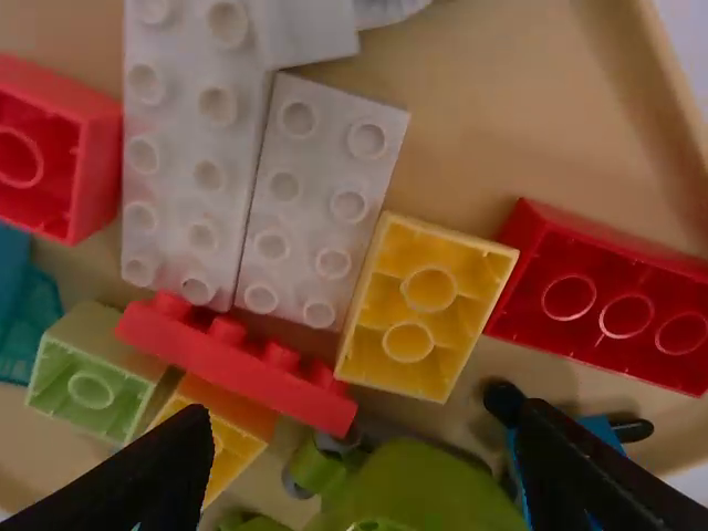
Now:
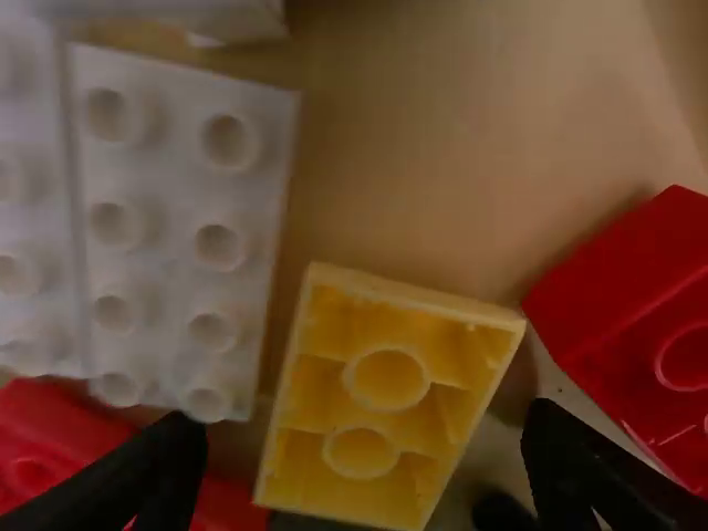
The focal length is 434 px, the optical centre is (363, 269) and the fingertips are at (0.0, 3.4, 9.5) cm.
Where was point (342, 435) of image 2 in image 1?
[396, 329]
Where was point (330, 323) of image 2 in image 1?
[395, 252]
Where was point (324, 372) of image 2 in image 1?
[387, 287]
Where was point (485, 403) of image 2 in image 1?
[491, 308]
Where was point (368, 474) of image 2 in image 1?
[411, 358]
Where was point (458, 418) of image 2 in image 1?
[472, 320]
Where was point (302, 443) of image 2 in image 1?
[367, 337]
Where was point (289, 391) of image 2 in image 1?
[365, 298]
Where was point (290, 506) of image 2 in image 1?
[358, 379]
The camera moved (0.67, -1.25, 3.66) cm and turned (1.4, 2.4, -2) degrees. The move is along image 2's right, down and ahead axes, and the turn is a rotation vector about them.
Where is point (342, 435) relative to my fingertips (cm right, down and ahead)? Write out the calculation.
Match in image 1: (396, 329)
Lens distortion: small
Corrected for the turn = (396, 329) rotated by (-1.4, -2.4, 2) degrees = (376, 341)
Parallax in y = 341 - 435 = -94 px
Pixels from centre = 341 - 269 = 72 px
Depth = (focal length × move down - pixels from centre × move ahead) / parallax = (434 × (-1.25) - 72 × 3.66) / (-94) = (-542.5 - 263.52) / (-94) = -806.02 / (-94) = 8.6 cm
Right of the camera = (x - centre x) × depth / focal length = (342 - 363) × 8.6 / 434 = -0.4 cm
Down from the camera = (y - centre y) × depth / focal length = (435 - 269) × 8.6 / 434 = 3.3 cm
Offset = (right, down, depth) - fingertips = (-0.4, 3.3, 8.6) - (0.0, 3.4, 9.5) = (-0.4, -0.1, -0.9) cm
Between the fingers? yes
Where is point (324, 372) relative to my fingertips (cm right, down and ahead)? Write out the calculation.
Match in image 1: (387, 287)
Lens distortion: small
Corrected for the turn = (387, 287) rotated by (-1.4, -2.4, 2) degrees = (368, 298)
Parallax in y = 298 - 372 = -74 px
Pixels from centre = 298 - 269 = 29 px
Depth = (focal length × move down - pixels from centre × move ahead) / parallax = (434 × (-1.25) - 29 × 3.66) / (-74) = (-542.5 - 106.14) / (-74) = -648.64 / (-74) = 8.8 cm
Right of the camera = (x - centre x) × depth / focal length = (324 - 363) × 8.8 / 434 = -0.8 cm
Down from the camera = (y - centre y) × depth / focal length = (372 - 269) × 8.8 / 434 = 2.1 cm
Offset = (right, down, depth) - fingertips = (-0.8, 2.1, 8.8) - (0.0, 3.4, 9.5) = (-0.8, -1.3, -0.7) cm
Between the fingers? maybe
